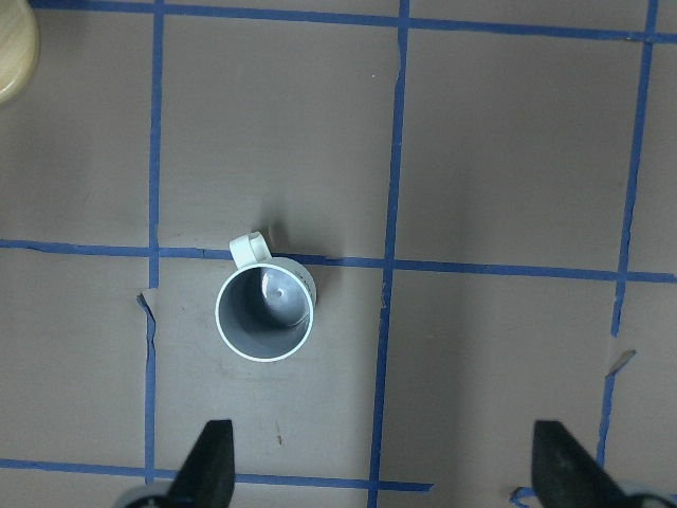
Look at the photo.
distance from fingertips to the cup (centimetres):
35.8
